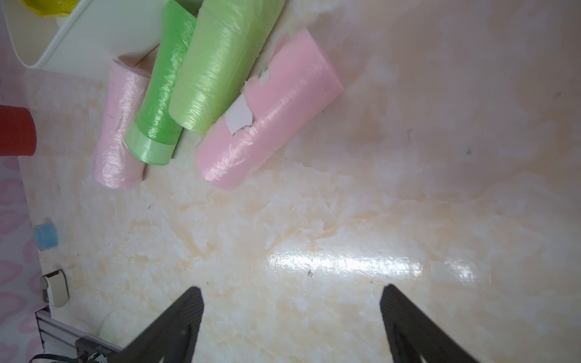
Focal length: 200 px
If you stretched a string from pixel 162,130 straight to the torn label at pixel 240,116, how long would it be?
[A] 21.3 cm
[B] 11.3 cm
B

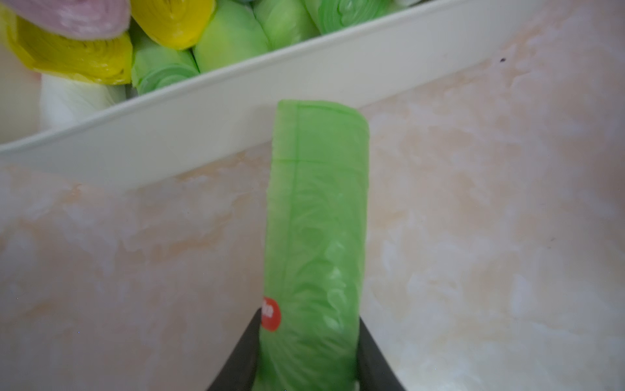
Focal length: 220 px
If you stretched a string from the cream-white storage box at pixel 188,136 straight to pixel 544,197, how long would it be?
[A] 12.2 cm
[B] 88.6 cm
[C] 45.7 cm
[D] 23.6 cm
D

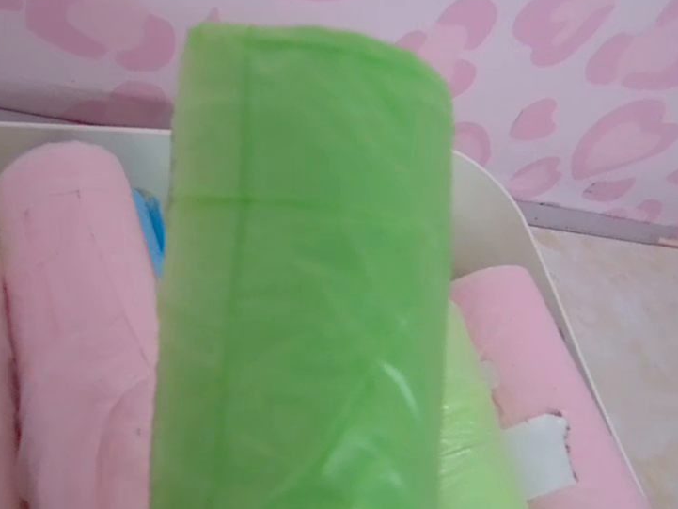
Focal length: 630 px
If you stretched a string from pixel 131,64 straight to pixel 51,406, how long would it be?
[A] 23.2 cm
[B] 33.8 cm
A

